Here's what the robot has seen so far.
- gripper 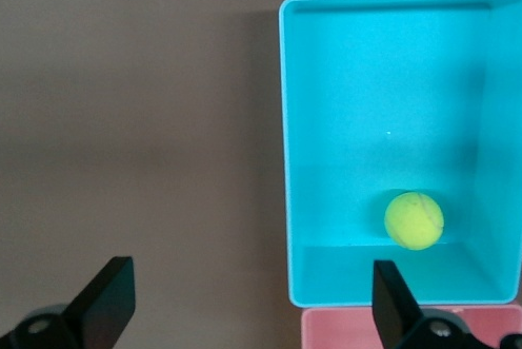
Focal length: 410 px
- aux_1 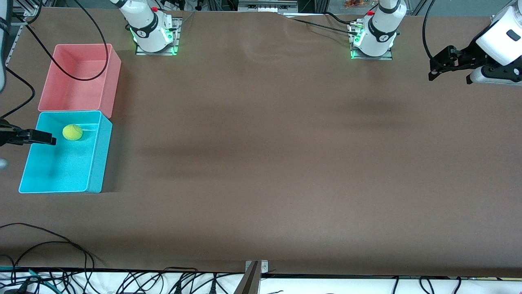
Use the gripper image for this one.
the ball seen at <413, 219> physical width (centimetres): 6.5
